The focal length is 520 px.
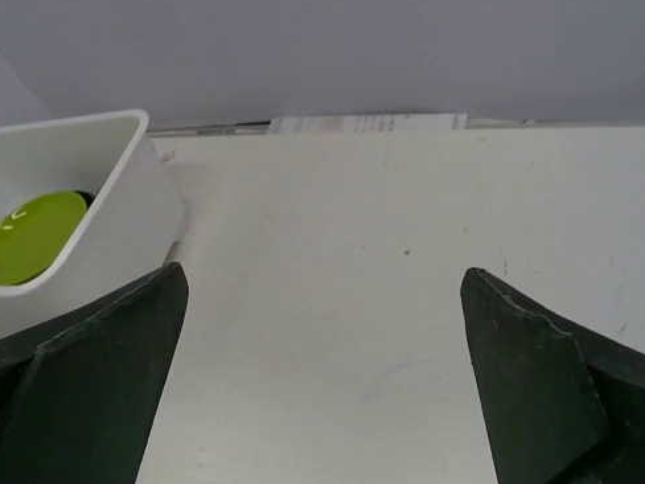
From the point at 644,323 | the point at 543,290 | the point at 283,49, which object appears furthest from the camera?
the point at 283,49

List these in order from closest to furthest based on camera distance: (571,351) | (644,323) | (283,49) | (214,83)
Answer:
(571,351) → (644,323) → (283,49) → (214,83)

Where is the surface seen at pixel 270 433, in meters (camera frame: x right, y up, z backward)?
(-0.050, -0.186, -0.512)

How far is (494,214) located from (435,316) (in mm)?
151

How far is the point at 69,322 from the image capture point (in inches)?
4.03

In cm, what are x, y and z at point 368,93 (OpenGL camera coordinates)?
(6.9, 22.6, -77.5)

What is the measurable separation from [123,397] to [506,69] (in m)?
0.68

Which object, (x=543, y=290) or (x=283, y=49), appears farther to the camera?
(x=283, y=49)

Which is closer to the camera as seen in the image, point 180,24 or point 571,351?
point 571,351

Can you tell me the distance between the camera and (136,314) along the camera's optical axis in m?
0.12

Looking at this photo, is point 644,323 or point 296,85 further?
point 296,85

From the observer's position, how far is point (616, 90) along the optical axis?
0.65m

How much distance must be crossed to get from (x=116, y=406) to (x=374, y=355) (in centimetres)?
44.0

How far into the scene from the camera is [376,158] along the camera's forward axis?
0.72 metres

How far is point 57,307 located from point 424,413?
1.231 ft

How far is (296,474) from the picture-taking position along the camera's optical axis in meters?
0.48

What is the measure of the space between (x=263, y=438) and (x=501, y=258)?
0.31 meters

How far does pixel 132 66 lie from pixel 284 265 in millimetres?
475

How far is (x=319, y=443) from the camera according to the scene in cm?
49.1

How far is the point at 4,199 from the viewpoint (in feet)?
2.60

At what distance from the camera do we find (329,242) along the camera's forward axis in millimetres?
646

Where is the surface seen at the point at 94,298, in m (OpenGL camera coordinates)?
(-0.240, -0.059, -0.557)

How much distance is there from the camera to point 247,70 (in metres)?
0.81
